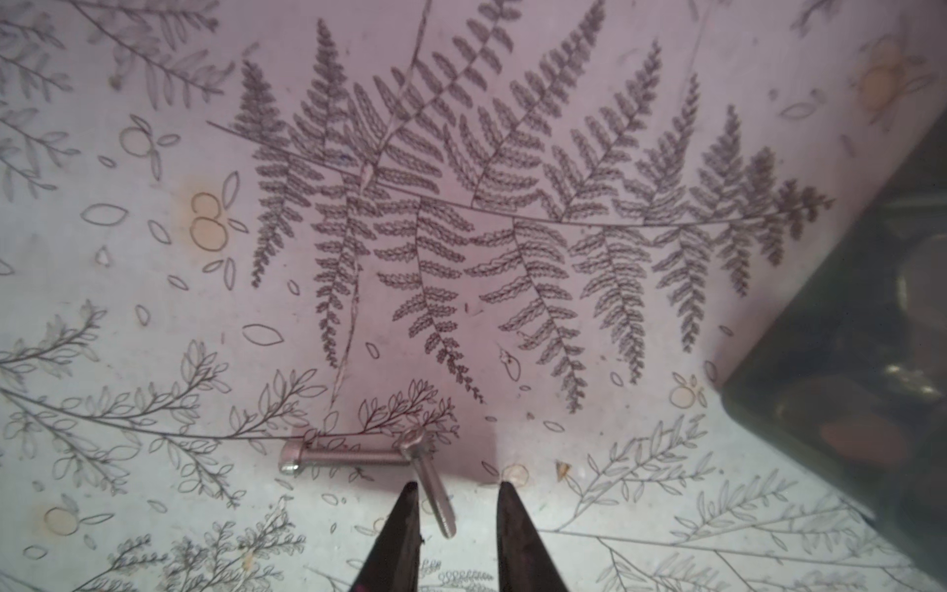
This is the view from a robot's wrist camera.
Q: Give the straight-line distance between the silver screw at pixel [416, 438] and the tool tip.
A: 20 millimeters
